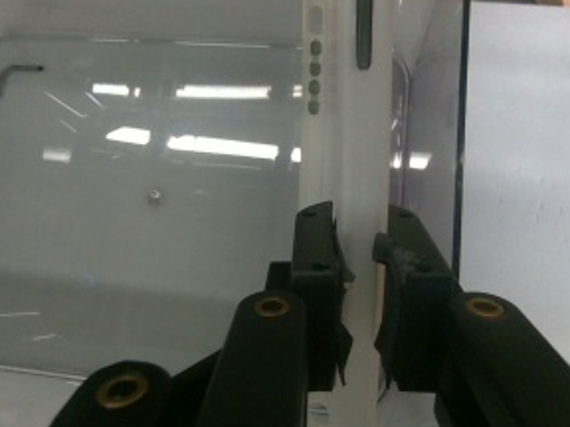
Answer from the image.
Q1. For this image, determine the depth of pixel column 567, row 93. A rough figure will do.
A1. 19 centimetres

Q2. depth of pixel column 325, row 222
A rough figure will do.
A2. 10 centimetres

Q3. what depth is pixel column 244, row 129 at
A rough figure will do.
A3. 21 centimetres

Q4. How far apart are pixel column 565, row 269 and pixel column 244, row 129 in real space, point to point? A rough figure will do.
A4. 15 centimetres

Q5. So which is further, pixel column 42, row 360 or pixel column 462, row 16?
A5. pixel column 42, row 360

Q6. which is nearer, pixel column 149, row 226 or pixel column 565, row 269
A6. pixel column 565, row 269

